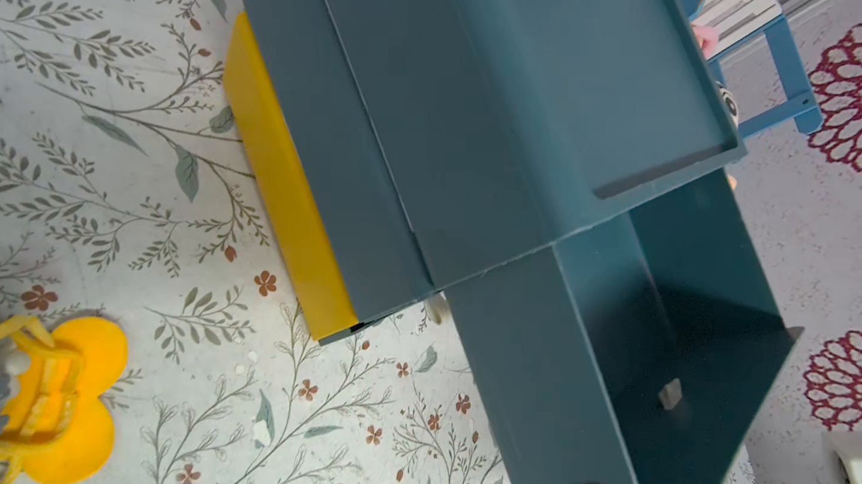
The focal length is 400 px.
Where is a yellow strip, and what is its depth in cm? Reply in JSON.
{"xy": [284, 187], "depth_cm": 26.2}
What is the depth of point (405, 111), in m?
0.16
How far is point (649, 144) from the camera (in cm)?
16.6
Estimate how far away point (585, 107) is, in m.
0.14
